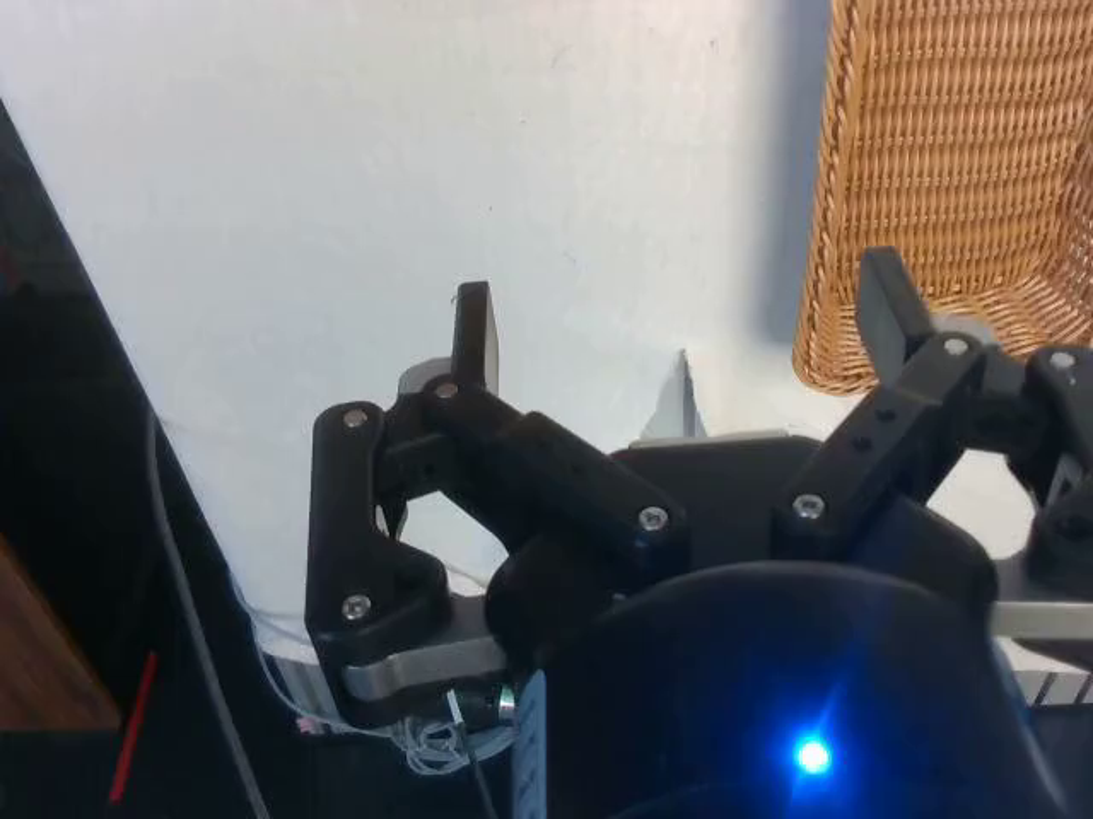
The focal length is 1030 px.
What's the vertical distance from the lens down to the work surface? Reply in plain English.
It's 0.528 m up.

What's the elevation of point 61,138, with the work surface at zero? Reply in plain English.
It's 0.000 m up.

